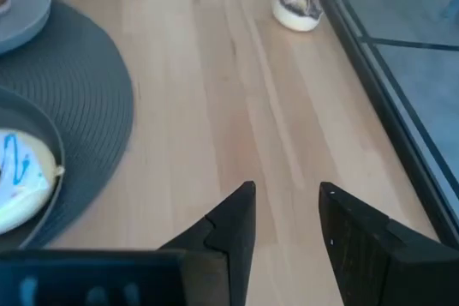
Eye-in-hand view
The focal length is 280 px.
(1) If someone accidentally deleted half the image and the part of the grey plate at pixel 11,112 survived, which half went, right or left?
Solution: right
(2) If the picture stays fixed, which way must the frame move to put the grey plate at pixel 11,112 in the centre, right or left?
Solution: left
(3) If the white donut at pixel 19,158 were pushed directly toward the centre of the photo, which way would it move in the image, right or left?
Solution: right
